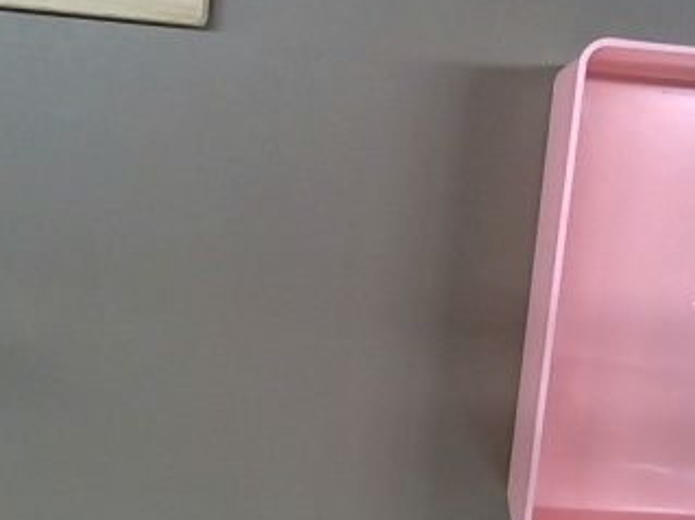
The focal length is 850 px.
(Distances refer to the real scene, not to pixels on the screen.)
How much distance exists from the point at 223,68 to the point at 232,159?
57 millimetres

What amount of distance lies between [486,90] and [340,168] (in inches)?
4.17

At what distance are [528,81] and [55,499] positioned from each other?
1.392 ft

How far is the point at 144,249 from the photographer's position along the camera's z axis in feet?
1.829

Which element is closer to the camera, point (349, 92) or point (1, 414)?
point (349, 92)

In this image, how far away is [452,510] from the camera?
58.6cm

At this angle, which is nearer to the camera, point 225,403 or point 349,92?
point 349,92

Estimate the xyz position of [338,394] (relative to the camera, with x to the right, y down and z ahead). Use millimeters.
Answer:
(-5, 91, 572)

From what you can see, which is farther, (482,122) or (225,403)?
(225,403)

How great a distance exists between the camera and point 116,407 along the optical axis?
0.578 metres

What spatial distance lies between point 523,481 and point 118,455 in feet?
0.897

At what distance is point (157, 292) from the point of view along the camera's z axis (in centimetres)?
56.3

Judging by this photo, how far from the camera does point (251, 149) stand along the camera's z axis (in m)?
0.544

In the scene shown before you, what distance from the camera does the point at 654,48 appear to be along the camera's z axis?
426 millimetres

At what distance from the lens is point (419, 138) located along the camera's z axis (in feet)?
1.770

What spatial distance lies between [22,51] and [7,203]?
0.097 metres

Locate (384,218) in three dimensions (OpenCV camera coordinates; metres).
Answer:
(0.025, -0.027, 0.550)

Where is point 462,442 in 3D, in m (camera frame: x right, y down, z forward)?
(0.080, 0.126, 0.576)

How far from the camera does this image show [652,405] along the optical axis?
567 millimetres

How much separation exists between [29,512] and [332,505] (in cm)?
20.8

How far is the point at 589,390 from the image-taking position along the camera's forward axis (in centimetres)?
56.6
